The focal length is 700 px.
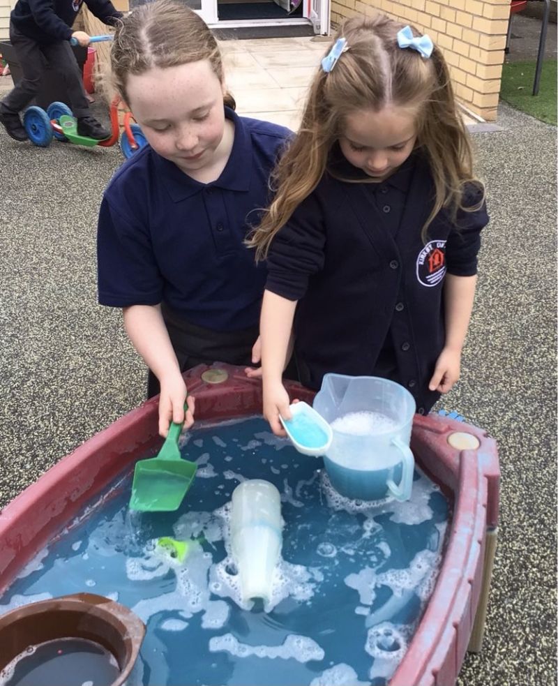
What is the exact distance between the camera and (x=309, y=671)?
93 cm

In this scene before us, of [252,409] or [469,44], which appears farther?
[469,44]

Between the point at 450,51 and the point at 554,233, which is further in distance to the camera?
the point at 450,51

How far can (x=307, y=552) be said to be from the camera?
1.10 metres

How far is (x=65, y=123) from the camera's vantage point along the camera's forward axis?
13.8ft

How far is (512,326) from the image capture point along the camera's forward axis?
8.05 feet

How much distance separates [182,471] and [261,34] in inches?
235

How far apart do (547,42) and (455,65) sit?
2990 mm

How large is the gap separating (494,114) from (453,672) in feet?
13.5

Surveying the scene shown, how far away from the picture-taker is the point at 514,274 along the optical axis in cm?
278

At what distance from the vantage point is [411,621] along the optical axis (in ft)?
3.22

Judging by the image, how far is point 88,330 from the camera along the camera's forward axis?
2518 millimetres

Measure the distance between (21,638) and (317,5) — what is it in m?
6.43

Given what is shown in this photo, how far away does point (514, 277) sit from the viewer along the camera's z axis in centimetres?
276

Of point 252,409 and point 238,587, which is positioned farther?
point 252,409

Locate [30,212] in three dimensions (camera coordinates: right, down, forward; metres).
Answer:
(-1.21, -0.64, 3.43)

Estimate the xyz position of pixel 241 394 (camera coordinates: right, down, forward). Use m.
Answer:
(-0.07, 0.10, 1.35)

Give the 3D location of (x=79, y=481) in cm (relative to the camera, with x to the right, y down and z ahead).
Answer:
(-33, 23, 116)

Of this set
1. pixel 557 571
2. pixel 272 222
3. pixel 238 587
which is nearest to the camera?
pixel 238 587

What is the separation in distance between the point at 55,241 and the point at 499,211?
2037 mm

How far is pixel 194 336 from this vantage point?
1.51 m

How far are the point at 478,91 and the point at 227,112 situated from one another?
3.42 metres

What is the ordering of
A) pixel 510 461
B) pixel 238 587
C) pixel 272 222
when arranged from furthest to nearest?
pixel 510 461, pixel 272 222, pixel 238 587
